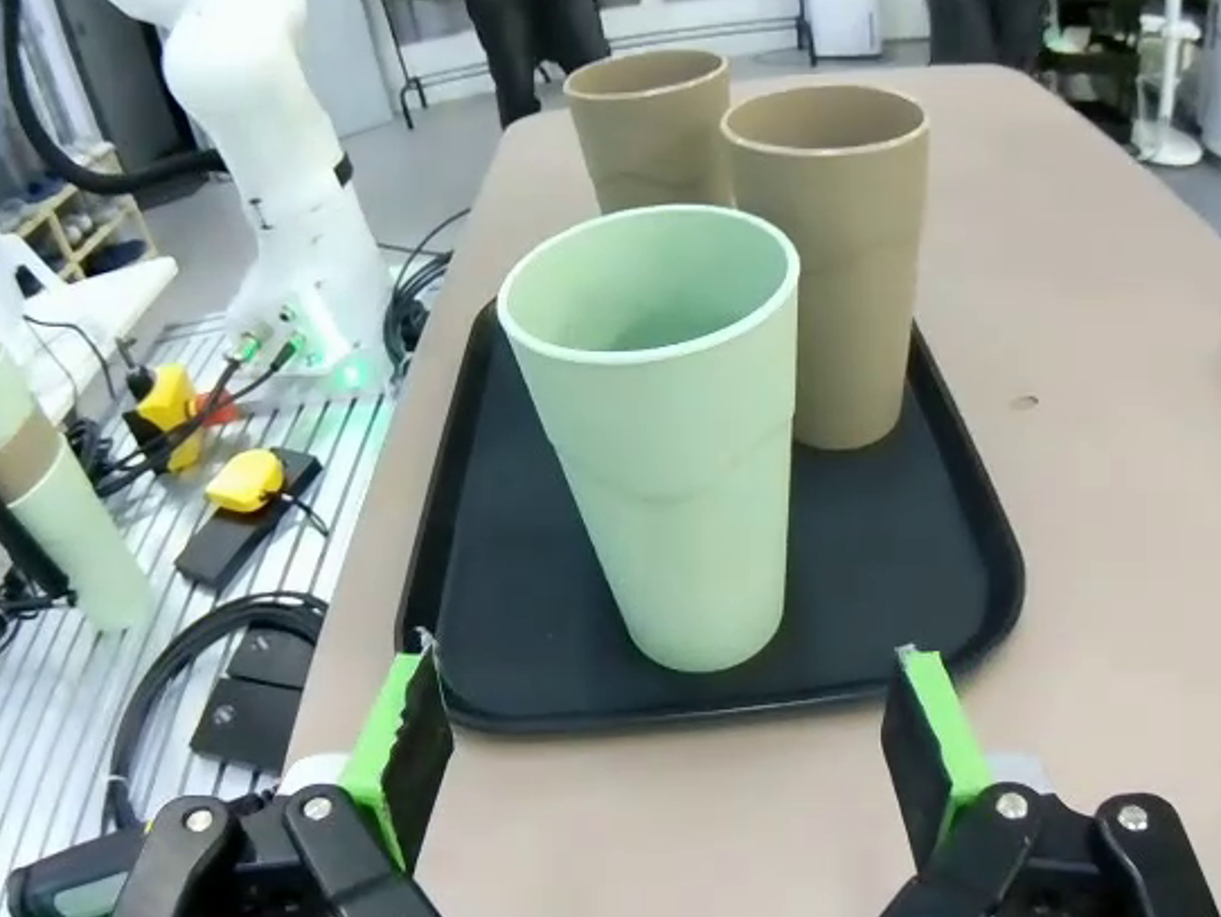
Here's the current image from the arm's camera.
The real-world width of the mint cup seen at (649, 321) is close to 7.2 cm.
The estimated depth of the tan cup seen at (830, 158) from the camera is 28.0 cm.
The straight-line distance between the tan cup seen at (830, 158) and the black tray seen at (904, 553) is 16.7 cm.
